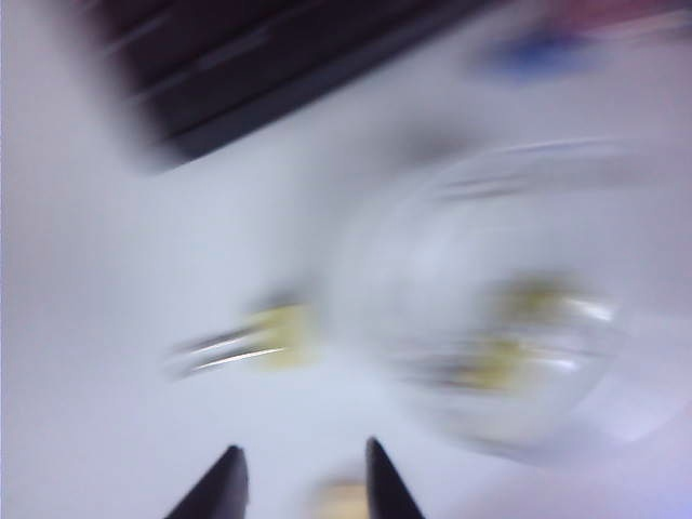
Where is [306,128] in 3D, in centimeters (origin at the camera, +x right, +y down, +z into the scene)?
(-2.0, -5.5, 20.5)

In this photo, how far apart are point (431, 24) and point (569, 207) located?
0.098 m

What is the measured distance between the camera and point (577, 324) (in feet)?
0.734

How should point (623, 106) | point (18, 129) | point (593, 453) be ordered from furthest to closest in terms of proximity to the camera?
point (593, 453)
point (623, 106)
point (18, 129)

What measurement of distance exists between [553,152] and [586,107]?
24 mm

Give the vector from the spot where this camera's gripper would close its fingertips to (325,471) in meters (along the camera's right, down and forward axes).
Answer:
(-0.003, 0.054, 0.120)

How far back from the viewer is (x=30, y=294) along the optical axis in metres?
0.198

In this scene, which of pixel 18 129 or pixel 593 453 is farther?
pixel 593 453

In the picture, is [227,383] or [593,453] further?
[593,453]

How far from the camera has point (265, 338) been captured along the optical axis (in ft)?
0.685

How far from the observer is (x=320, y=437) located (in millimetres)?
214

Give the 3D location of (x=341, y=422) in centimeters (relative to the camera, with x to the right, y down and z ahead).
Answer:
(-0.6, 7.0, 21.4)

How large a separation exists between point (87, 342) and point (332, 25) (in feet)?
0.518

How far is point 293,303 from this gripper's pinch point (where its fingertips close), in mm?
117

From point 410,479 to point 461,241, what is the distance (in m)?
0.108

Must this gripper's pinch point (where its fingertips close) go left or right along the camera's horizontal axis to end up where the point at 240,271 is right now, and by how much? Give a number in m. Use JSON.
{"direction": "left", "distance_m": 0.039}

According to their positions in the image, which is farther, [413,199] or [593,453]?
[593,453]

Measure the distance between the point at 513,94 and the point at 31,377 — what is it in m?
0.231

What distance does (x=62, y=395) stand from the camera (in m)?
0.201

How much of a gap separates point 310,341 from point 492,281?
0.084 m

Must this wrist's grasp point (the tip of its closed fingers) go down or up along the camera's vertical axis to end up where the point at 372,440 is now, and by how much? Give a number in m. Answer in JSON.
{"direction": "down", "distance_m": 0.041}

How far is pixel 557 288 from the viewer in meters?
0.221

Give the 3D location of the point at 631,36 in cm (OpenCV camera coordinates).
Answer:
(12.0, -9.7, 21.3)

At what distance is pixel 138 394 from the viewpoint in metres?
0.204

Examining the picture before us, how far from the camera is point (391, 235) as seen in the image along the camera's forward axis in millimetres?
212

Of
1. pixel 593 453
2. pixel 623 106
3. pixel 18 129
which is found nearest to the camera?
pixel 18 129

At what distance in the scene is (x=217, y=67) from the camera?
6.97 inches
